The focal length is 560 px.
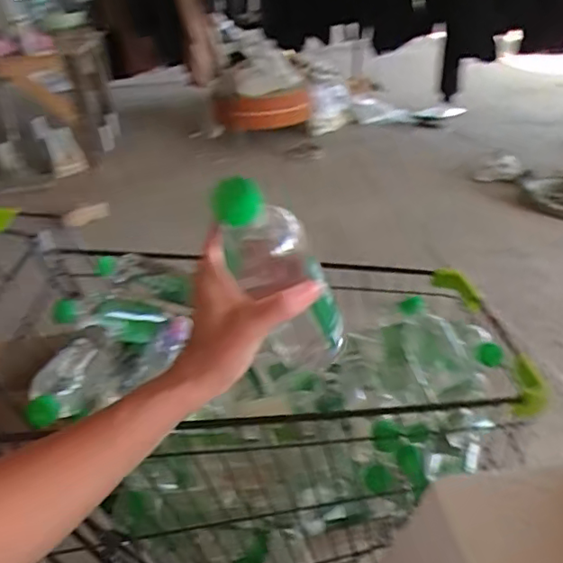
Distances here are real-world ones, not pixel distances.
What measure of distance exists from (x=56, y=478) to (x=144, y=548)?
1.120 feet

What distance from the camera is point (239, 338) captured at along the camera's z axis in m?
0.418

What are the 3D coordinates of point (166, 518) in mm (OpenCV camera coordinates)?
(-132, 271, 643)

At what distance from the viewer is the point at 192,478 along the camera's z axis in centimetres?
62.0

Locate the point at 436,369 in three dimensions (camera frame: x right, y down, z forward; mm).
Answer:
(215, 122, 780)

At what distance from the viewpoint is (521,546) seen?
571 millimetres

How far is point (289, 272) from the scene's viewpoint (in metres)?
0.404

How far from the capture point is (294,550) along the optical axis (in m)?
0.767

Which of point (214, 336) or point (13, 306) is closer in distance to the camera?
point (214, 336)

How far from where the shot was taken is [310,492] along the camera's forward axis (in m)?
0.723

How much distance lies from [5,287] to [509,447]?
0.688 metres

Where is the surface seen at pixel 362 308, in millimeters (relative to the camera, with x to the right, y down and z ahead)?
(134, 45, 927)

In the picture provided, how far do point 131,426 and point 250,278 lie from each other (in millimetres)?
143

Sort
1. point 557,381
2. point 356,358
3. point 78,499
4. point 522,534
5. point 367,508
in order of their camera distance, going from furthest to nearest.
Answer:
point 557,381, point 356,358, point 367,508, point 522,534, point 78,499

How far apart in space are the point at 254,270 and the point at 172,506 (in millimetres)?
361

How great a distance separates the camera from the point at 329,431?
69.9 centimetres

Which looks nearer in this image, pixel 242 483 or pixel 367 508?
pixel 242 483

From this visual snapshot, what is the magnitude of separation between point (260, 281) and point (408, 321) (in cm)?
38.5

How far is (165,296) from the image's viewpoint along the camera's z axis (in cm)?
85.1

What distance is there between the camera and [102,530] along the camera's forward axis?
26.11 inches

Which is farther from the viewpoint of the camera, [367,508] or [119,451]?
[367,508]

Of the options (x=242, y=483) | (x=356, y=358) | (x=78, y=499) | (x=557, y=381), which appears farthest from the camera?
(x=557, y=381)
